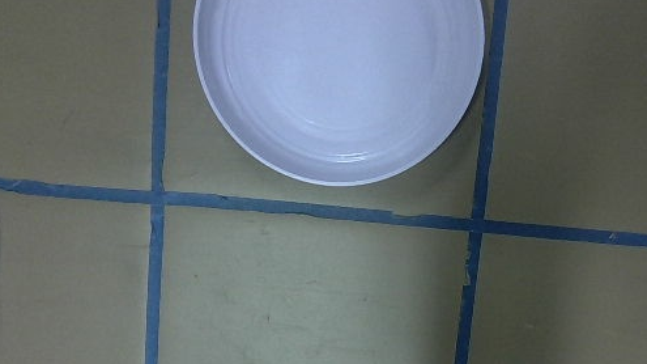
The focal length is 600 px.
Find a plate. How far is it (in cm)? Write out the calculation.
Position in the image: (341, 37)
Endpoints: (196, 57), (481, 57)
Apparent size = 481 - 196 = 285 px
Real size ≈ 20.2 cm
Depth = focal length * real size / apparent size = 600 * 20.2 / 285 = 42.5 cm
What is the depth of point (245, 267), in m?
0.467
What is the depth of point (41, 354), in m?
0.479
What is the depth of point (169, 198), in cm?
46.1
